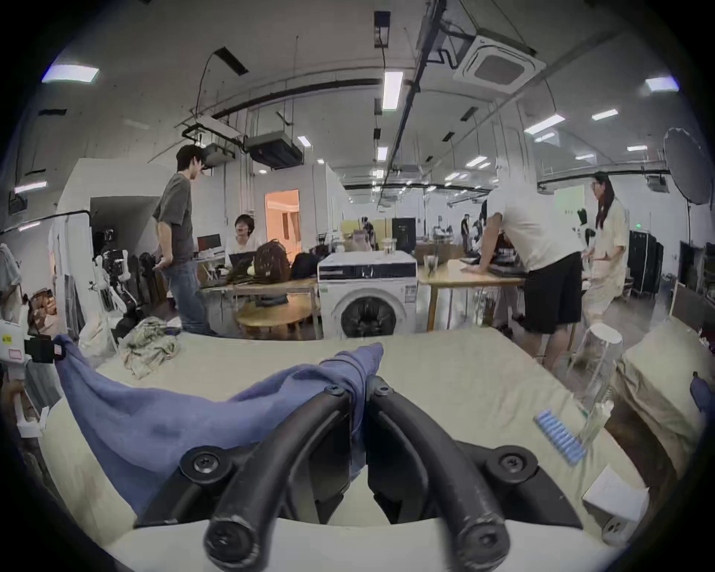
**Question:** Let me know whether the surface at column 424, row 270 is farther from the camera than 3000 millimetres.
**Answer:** No.

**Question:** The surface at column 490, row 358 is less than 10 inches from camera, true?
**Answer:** No.

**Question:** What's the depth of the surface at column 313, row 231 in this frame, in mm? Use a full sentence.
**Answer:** The depth of the surface at column 313, row 231 is 5930 millimetres.

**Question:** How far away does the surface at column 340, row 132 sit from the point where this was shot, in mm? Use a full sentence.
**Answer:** Measured from the camera, the surface at column 340, row 132 is 6393 millimetres away.

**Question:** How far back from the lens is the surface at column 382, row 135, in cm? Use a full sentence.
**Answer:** In camera coordinates, the surface at column 382, row 135 has a depth of 656.9 centimetres.

